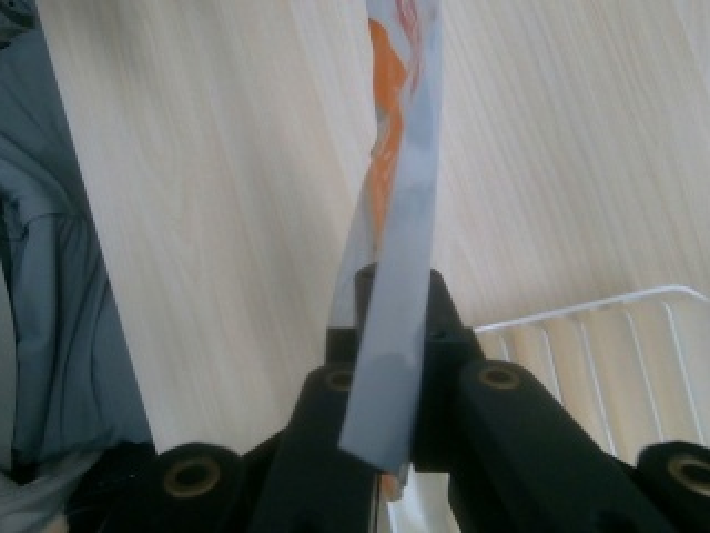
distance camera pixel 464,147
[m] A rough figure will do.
Approximately 0.37 m.
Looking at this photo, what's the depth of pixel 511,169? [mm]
Around 369 mm.
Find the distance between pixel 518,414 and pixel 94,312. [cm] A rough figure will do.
About 43 cm, straight-line.
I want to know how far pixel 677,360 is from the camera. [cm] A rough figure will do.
Close to 30 cm.
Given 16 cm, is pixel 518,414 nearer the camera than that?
yep
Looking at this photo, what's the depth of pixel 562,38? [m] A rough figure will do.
0.38 m or so.
